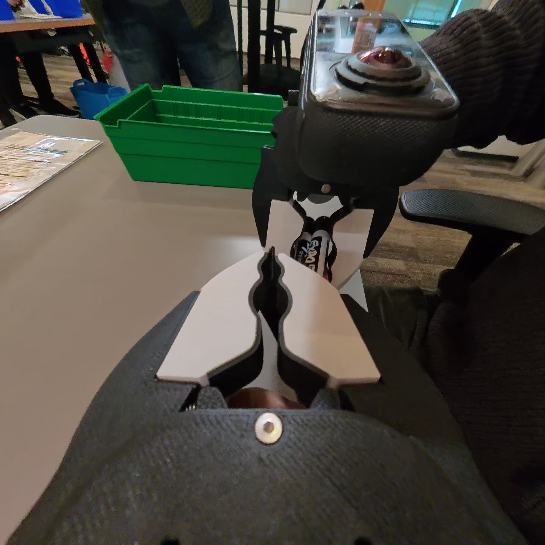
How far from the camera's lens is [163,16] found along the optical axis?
0.66 m

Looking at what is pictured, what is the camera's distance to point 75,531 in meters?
0.04

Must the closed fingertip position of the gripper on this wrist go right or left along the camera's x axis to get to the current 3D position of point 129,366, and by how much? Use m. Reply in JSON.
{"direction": "left", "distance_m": 0.040}

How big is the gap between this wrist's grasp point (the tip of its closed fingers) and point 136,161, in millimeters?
375

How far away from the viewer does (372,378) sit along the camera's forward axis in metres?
0.06

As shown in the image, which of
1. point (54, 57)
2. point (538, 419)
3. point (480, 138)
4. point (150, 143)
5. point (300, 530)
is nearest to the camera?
point (300, 530)

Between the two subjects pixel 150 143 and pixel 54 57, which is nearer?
pixel 150 143

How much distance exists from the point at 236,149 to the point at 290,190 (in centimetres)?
25.5

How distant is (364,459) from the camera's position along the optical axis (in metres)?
0.04

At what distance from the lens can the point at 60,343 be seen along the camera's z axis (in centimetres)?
22.3

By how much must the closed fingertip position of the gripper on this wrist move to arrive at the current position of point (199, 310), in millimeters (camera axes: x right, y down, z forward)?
(-26, 24, -58)

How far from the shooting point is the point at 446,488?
1.65 inches

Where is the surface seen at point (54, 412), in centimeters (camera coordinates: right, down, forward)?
(-17.9, 11.5, 18.8)

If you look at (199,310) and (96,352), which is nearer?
(199,310)

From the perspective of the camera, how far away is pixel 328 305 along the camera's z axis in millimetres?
89

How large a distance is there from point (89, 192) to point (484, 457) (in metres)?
0.60

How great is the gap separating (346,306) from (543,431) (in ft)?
0.72

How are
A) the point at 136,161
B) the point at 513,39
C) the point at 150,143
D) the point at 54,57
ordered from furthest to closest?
the point at 54,57, the point at 136,161, the point at 150,143, the point at 513,39

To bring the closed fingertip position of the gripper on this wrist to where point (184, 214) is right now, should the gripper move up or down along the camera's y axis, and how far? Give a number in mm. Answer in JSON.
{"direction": "up", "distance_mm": 85}

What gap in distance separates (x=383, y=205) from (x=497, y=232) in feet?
0.98

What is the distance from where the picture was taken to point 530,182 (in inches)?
83.06

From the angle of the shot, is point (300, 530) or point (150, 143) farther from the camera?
point (150, 143)

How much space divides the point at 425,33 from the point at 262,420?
19.833 ft

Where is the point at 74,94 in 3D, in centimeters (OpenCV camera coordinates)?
(-180.8, -162.4, 209.2)

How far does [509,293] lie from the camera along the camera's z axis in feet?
0.75

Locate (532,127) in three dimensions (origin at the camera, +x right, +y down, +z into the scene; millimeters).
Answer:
(281, -157, 247)

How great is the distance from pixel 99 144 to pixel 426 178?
8.083 feet
